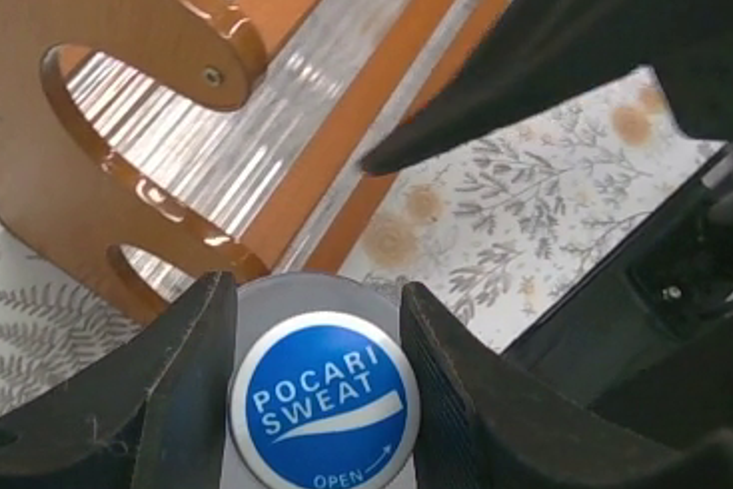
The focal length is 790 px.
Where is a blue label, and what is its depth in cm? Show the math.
Position in the image: (328, 396)
Endpoints: (269, 352), (385, 467)
Size in pixels = sqrt((385 - 269)^2 + (467 - 352)^2) = 163 px
True size ≈ 2.4 cm
Depth = focal length * true size / size in pixels = 790 * 2.4 / 163 = 11.6 cm
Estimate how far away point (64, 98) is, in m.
0.301
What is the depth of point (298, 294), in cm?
13.8
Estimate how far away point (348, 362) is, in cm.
11.8
